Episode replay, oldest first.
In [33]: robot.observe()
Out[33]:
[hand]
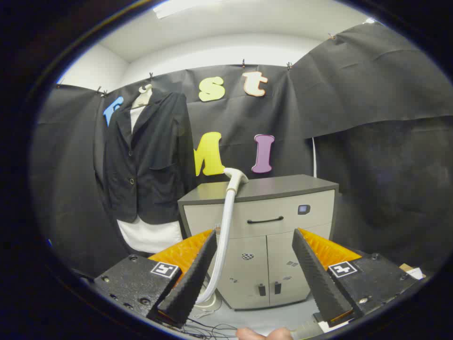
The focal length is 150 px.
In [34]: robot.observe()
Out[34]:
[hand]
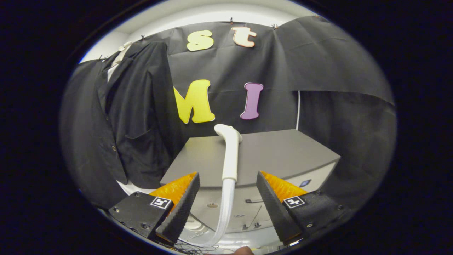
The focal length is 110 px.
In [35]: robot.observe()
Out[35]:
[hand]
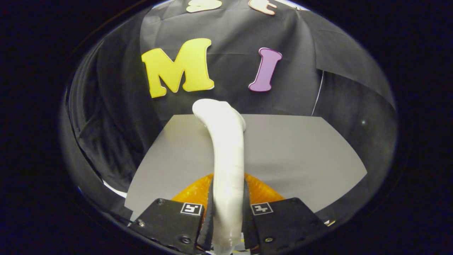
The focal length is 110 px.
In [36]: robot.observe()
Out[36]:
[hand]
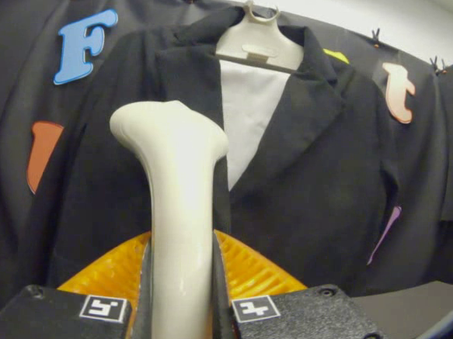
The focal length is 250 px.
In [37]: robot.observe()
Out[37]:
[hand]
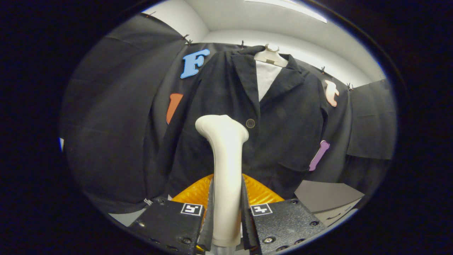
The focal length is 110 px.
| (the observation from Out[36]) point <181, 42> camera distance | 25.7 cm |
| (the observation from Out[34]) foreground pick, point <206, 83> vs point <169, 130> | point <169, 130> |
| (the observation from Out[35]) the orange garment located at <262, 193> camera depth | 8.9 cm |
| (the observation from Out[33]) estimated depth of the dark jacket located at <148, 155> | 52.6 cm |
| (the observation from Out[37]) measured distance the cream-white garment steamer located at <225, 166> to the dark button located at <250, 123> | 14.8 cm |
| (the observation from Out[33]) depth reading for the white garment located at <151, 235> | 48.9 cm |
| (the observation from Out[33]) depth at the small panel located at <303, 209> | 41.4 cm |
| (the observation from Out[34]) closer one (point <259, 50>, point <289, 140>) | point <289, 140> |
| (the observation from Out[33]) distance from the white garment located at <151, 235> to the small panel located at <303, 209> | 56.8 cm |
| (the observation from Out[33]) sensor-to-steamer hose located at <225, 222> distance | 36.0 cm |
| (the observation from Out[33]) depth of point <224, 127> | 100.1 cm |
